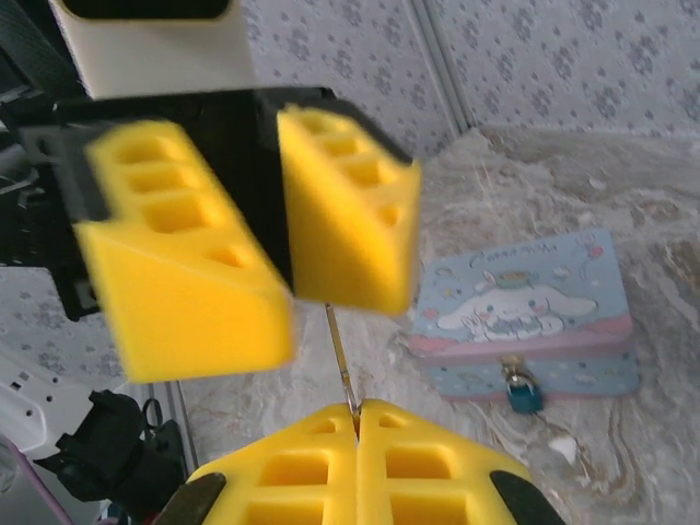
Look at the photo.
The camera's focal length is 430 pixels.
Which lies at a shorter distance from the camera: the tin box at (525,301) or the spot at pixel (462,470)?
the spot at pixel (462,470)
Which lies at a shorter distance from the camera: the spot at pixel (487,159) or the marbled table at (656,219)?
the marbled table at (656,219)
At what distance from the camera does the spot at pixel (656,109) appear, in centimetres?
52.4 cm
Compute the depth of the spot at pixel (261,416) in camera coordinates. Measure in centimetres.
50.9 cm
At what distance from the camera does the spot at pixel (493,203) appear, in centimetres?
60.1 cm
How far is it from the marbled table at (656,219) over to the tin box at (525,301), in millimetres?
211 mm
